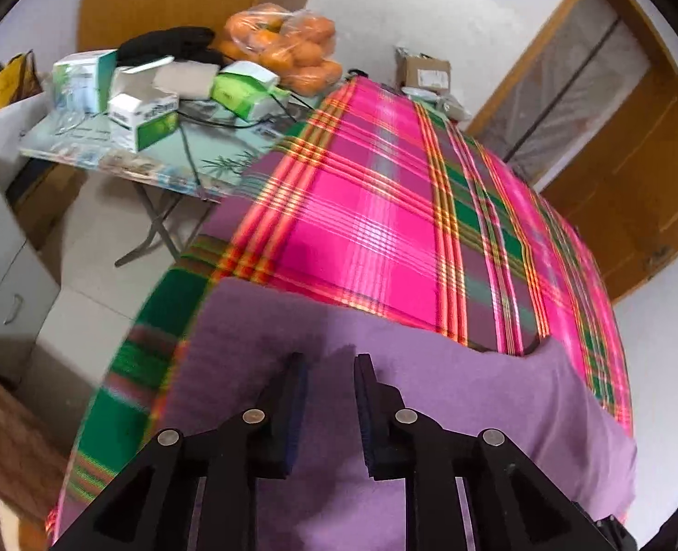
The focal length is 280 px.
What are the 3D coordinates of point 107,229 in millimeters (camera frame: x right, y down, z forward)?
(-864, -186, 795)

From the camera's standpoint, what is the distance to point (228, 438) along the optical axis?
0.203 feet

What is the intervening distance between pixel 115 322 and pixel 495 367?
0.95 meters

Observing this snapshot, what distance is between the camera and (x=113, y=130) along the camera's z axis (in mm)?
290

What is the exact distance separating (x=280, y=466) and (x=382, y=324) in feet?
0.30

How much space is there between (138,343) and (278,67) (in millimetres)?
608

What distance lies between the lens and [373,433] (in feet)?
0.24

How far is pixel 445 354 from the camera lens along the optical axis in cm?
14.9

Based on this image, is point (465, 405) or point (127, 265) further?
point (127, 265)

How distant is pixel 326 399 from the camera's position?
0.359 feet

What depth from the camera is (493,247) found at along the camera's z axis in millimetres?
277

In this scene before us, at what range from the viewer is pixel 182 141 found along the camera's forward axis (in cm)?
35.7

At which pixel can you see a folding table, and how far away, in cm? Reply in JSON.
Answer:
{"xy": [105, 156], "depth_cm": 28.8}

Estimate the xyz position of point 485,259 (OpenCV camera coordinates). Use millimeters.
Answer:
(146, -17, 257)

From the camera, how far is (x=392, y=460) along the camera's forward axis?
0.06 metres

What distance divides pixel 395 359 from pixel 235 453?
0.304 ft

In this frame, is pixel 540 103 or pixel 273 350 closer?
pixel 273 350

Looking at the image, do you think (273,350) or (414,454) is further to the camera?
(273,350)
